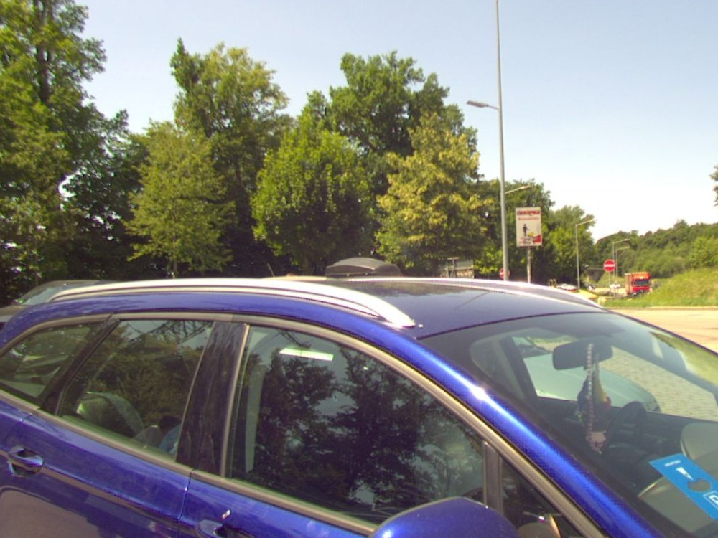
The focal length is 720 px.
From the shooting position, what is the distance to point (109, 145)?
43.5m

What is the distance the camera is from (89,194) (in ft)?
138

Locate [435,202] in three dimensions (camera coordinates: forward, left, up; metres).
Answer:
(23.80, -2.59, 2.15)

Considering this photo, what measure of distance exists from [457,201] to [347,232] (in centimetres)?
1454

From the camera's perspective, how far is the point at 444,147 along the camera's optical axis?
24.9m

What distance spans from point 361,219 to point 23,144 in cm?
1747

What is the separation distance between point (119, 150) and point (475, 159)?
23.6m

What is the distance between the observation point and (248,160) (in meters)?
50.3

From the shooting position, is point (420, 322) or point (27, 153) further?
point (27, 153)

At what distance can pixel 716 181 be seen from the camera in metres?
48.9

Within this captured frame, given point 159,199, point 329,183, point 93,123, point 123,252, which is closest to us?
point 159,199

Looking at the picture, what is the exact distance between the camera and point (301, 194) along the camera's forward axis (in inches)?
1352

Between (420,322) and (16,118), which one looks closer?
(420,322)

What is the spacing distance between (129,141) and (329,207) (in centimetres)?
1655

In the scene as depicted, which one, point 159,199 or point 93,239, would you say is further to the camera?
point 93,239

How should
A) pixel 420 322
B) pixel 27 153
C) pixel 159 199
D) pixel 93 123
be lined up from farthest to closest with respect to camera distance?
1. pixel 93 123
2. pixel 159 199
3. pixel 27 153
4. pixel 420 322

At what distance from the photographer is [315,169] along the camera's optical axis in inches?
1400

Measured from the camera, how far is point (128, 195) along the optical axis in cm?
3978

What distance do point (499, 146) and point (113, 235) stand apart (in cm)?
2197

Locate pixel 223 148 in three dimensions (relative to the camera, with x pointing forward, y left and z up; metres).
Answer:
(44.30, 8.19, 7.16)

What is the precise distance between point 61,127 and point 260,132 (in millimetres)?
17245

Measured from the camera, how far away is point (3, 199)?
2713 cm

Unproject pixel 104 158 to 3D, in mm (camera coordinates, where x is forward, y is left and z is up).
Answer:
(41536, 14369, 6062)
